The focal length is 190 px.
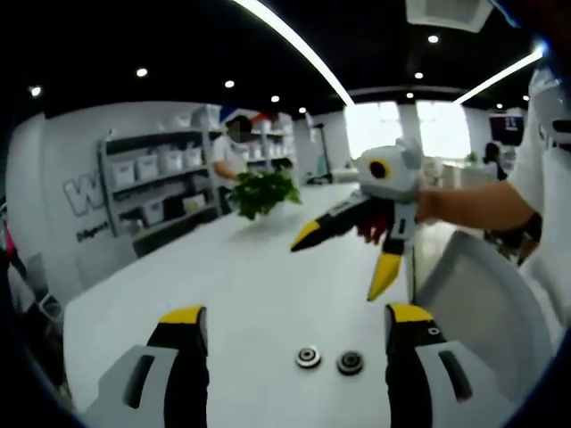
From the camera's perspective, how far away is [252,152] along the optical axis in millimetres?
3451

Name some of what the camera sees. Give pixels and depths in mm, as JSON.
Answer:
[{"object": "green plant", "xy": [263, 192], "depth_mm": 856}]

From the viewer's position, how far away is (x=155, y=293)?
487mm

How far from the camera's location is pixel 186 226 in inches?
101.91

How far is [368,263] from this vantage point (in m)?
0.513

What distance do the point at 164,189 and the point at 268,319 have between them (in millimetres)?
2678

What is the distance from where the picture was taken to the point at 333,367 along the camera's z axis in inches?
9.27

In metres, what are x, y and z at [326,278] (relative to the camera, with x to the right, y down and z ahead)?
(0.093, 0.160, 0.490)

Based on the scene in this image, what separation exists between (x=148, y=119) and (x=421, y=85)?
5305 millimetres

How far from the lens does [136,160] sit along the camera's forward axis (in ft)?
4.777

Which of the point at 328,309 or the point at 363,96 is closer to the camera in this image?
the point at 328,309

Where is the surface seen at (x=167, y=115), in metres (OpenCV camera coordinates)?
(-1.904, -1.593, 2.129)

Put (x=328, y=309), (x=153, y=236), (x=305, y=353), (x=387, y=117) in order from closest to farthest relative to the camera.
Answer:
1. (x=305, y=353)
2. (x=328, y=309)
3. (x=153, y=236)
4. (x=387, y=117)

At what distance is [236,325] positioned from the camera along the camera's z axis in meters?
0.363

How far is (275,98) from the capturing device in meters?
3.599

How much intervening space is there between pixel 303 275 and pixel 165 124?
2541 mm

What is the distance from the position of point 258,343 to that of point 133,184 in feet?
6.627

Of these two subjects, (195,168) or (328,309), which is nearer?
(328,309)
